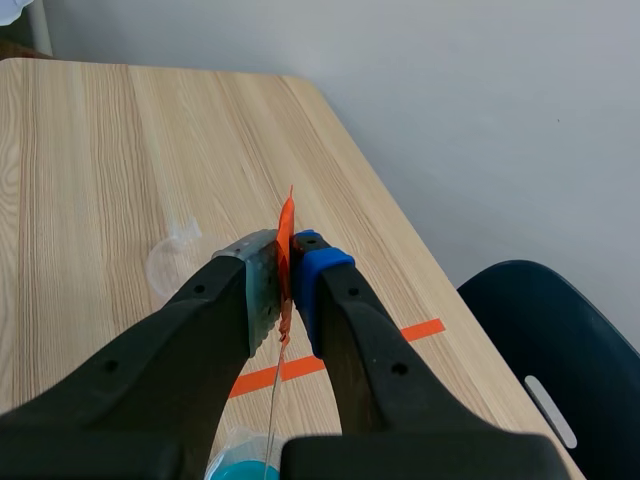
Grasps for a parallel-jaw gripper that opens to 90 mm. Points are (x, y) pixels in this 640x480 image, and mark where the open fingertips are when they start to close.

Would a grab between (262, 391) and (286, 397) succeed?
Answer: Yes

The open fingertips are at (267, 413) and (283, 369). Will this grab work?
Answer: No

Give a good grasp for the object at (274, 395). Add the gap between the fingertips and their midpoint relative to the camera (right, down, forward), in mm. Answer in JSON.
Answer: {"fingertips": [[260, 400], [286, 404]], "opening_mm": 29, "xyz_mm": [-57, 178, 423]}

